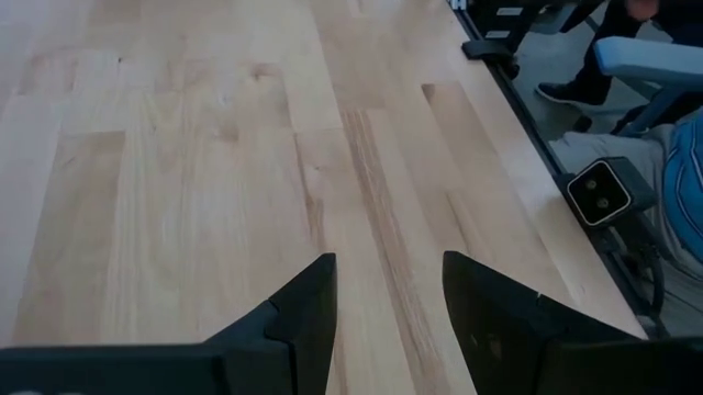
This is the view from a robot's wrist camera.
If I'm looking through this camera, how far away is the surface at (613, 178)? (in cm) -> 27.7 cm
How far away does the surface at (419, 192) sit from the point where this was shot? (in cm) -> 30.5 cm
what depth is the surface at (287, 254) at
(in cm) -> 26.1 cm
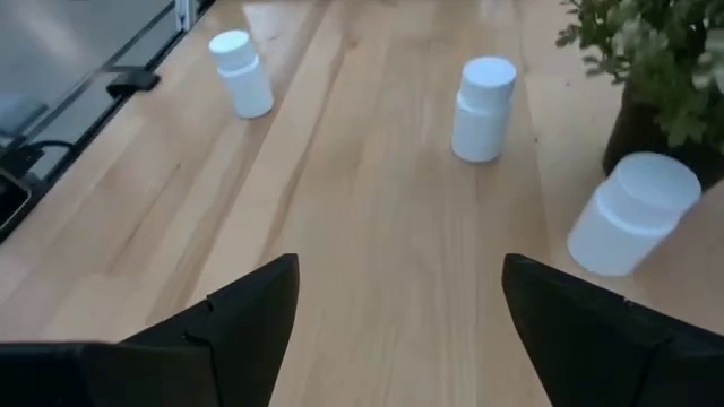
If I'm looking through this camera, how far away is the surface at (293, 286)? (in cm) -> 10.1 cm
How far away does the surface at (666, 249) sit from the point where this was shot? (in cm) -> 23.1 cm
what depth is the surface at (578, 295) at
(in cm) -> 7.6 cm
